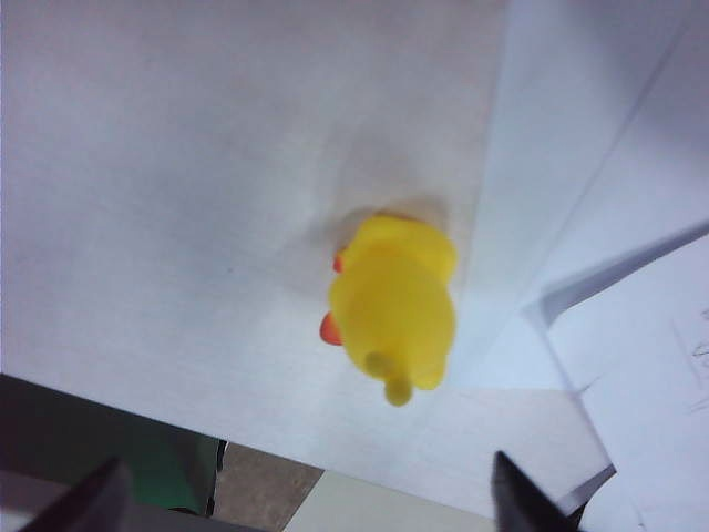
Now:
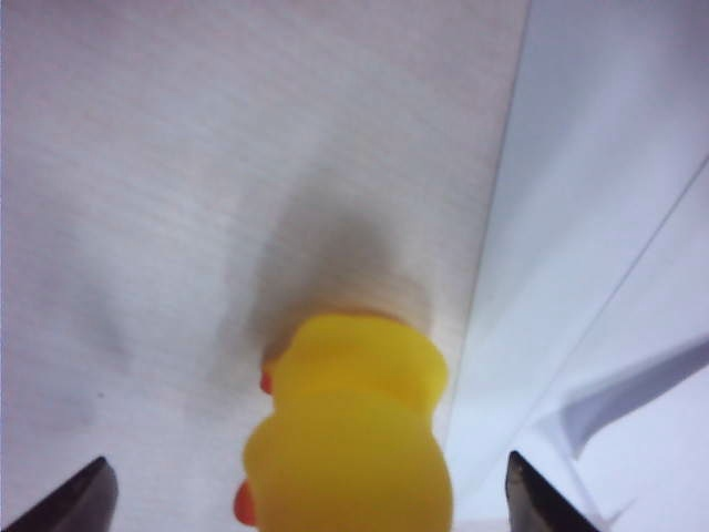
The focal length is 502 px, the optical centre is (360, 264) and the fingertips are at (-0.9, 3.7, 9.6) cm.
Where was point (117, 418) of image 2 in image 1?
[240, 287]
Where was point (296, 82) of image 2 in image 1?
[355, 62]
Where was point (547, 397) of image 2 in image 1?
[530, 288]
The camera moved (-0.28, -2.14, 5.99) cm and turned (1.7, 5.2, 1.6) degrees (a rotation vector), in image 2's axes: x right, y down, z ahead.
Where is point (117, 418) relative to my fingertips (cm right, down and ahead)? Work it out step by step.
Same point in image 1: (240, 287)
Lens distortion: small
With the camera's turn undone = (240, 287) rotated by (-1.7, -5.2, -1.6) degrees = (191, 307)
Disparity in y = 307 − 418 = -111 px
Pixels from centre = 307 − 264 = 43 px
Depth = (focal length × move down − pixels from centre × move ahead) ÷ disparity = (502 × (-2.14) − 43 × 5.99) ÷ (-111) = (-1074.28 − 257.57) ÷ (-111) = -1331.85 ÷ (-111) = 12.0 cm
Right of the camera = (x − centre x) × depth ÷ focal length = (117 − 360) × 12.0 ÷ 502 = -5.8 cm
Down from the camera = (y − centre y) × depth ÷ focal length = (418 − 264) × 12.0 ÷ 502 = 3.7 cm
Offset = (right, down, depth) − fingertips = (-5.8, 3.7, 12.0) − (-0.9, 3.7, 9.6) = (-4.9, 0.0, 2.4) cm
Between the fingers? no
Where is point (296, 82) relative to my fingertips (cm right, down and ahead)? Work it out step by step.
Same point in image 1: (355, 62)
Lens distortion: small
With the camera's turn undone = (355, 62) rotated by (-1.7, -5.2, -1.6) degrees = (304, 79)
Disparity in x = 304 − 296 = 8 px, too small to triangulate
Estimated depth ≈ 8.8 cm
Right of the camera = (x − centre x) × depth ÷ focal length = (296 − 360) × 8.8 ÷ 502 = -1.1 cm
Down from the camera = (y − centre y) × depth ÷ focal length = (82 − 264) × 8.8 ÷ 502 = -3.2 cm
Offset = (right, down, depth) − fingertips = (-1.1, -3.2, 8.8) − (-0.9, 3.7, 9.6) = (-0.2, -6.9, -0.8) cm
Between the fingers? no
